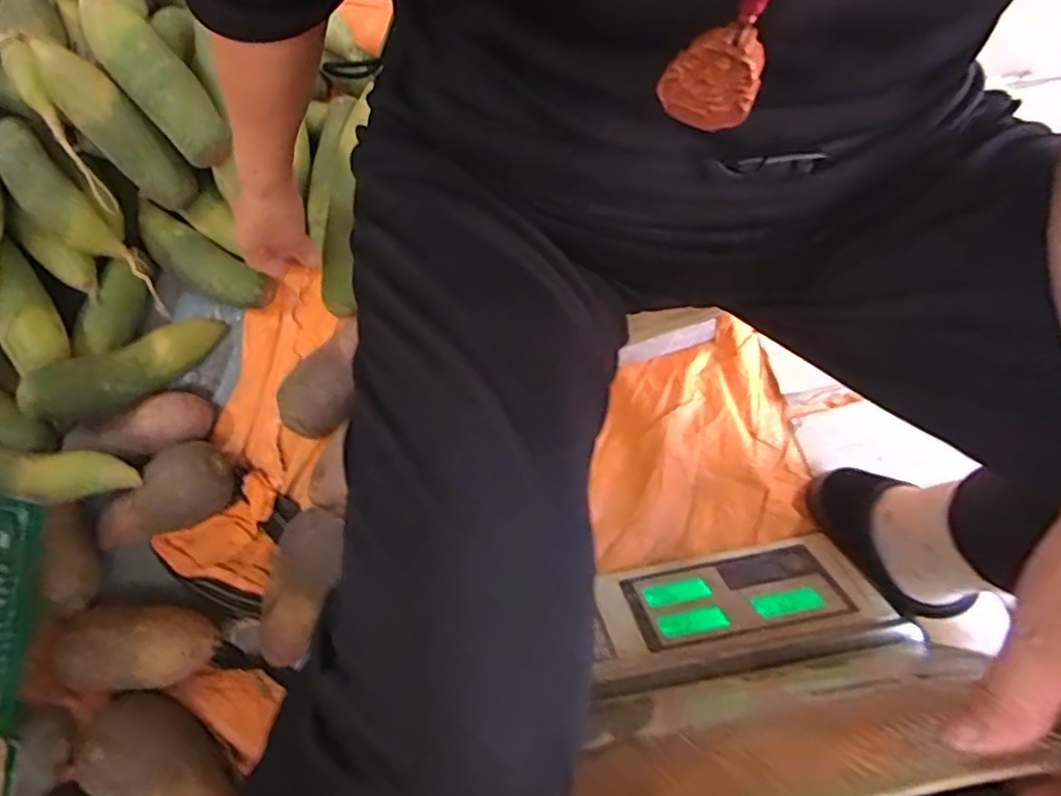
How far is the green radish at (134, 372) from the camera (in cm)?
63.3
